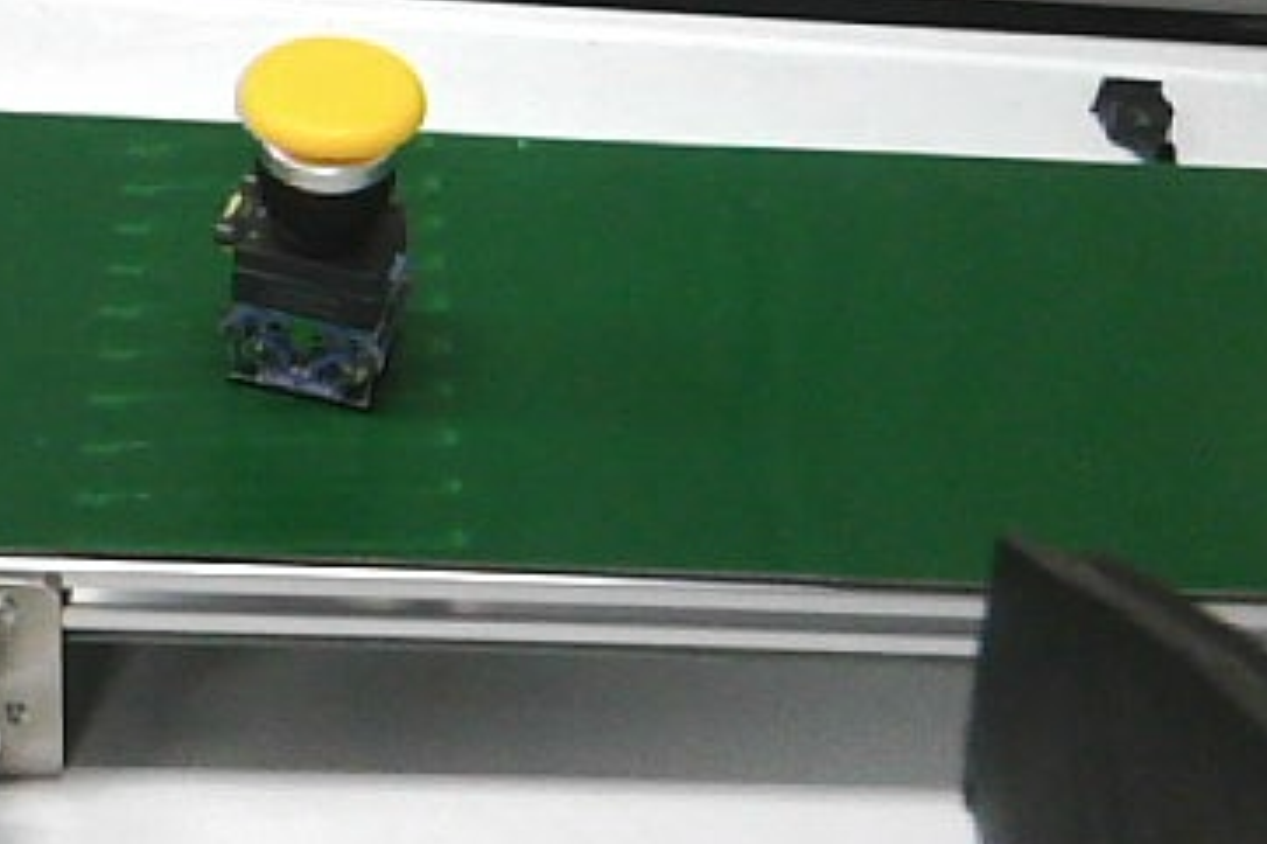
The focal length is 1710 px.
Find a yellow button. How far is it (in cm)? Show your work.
Location: (316, 99)
Edges: (239, 101), (425, 101)
Size in pixels = 425 - 239 = 186 px
True size ~ 3.7 cm
Depth = focal length * true size / size in pixels = 1710 * 3.7 / 186 = 34.0 cm
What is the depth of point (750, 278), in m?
0.422
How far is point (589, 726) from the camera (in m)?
0.403
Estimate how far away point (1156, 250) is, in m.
0.443
